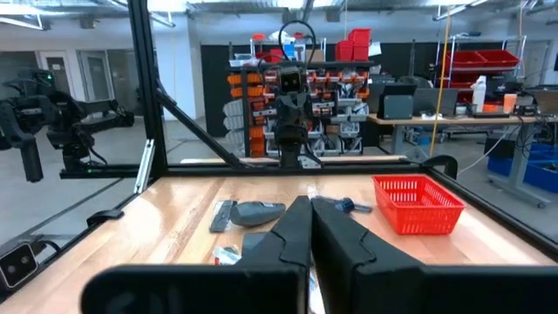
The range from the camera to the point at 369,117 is 2.09 m.
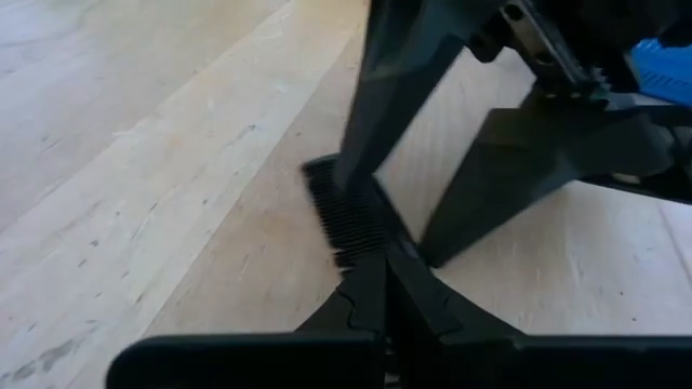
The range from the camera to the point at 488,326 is 0.06 m.
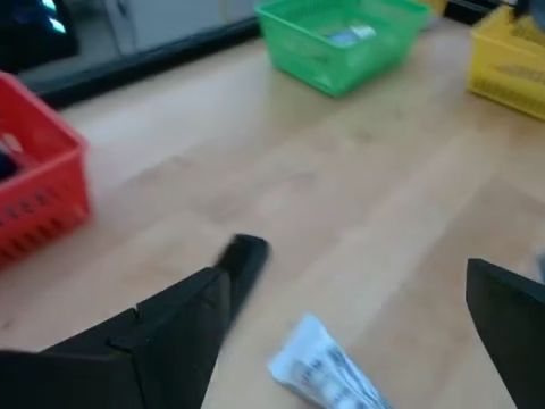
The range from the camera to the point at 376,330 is 0.19 m.
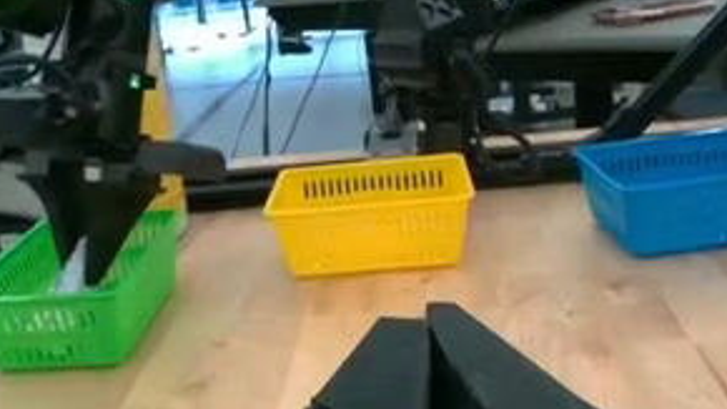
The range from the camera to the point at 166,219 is 0.61 m.
